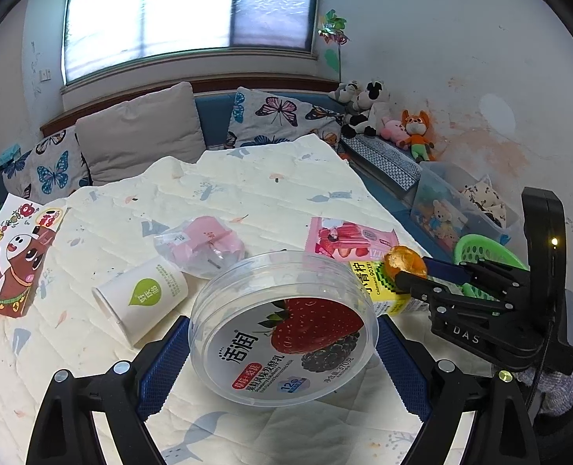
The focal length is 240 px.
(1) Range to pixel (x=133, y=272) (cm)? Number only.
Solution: 18
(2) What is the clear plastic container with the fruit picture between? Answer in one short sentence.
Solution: It is between the two black jaws of the near gripper.
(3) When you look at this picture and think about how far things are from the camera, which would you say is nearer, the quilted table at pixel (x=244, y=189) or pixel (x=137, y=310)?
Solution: pixel (x=137, y=310)
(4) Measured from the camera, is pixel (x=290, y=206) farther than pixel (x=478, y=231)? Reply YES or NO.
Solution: NO
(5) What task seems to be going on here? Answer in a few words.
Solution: Picking up items from the white surface
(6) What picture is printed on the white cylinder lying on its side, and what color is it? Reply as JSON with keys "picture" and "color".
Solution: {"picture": "leaf", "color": "green"}
